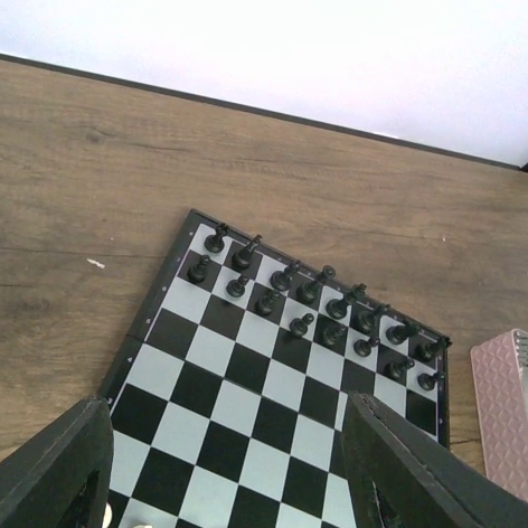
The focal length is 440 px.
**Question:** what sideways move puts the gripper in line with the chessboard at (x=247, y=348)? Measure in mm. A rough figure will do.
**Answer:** right by 16

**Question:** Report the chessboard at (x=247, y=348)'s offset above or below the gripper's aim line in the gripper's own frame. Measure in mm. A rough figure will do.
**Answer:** down by 134

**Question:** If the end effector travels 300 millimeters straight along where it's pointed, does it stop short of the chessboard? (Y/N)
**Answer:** N

